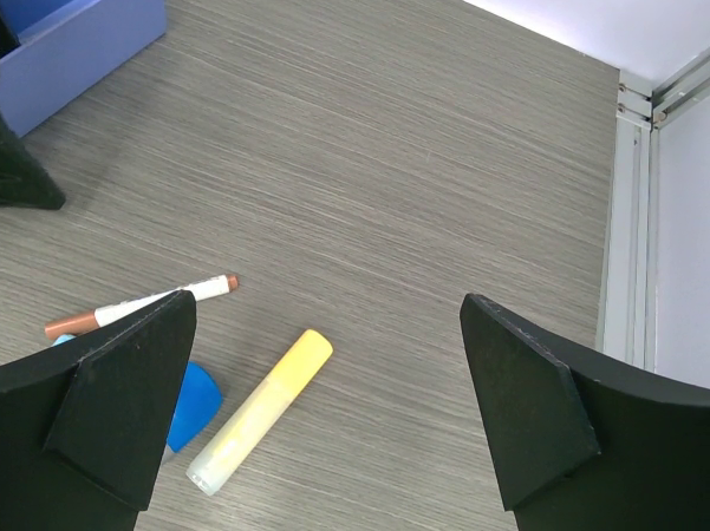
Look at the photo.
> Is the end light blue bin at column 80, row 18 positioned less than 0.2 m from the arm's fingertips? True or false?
false
